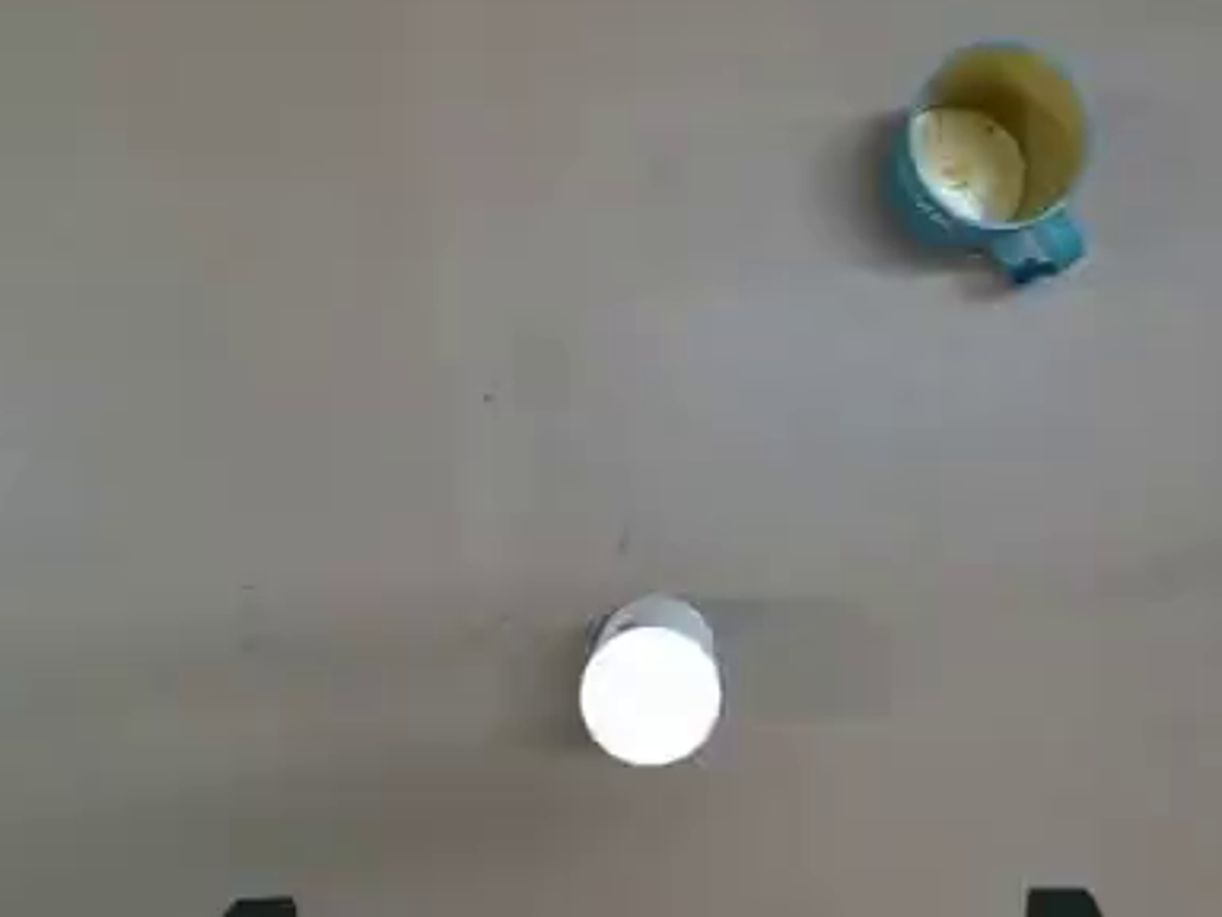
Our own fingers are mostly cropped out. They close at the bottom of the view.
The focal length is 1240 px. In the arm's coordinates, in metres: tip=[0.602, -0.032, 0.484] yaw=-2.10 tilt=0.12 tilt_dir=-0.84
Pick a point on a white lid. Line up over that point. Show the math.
White lid: pixel (650, 682)
Spot straight below the gripper: (694, 579)
Offset right in the picture ~ -0.018 m
Offset up in the picture ~ -0.033 m
Picture right, in the arm's axes = (cos(yaw), sin(yaw)) = (cos(-2.10), sin(-2.10)) = (-0.505, -0.863)
Picture up, in the arm's axes = (-sin(yaw), cos(yaw)) = (0.863, -0.505)
Move = offset right * picture right + offset up * picture up = -0.018 * (-0.505, -0.863) + (-0.033) * (0.863, -0.505) = (-0.019, 0.032) m
Goal = tip + move = (0.602, -0.032) + (-0.019, 0.032) = (0.583, 0.000) m
Length of the move = sqrt((-0.019)**2 + 0.032**2) = 0.037 m
Lined up already (within 0.02 m)? 0.037 >= 0.02, so no
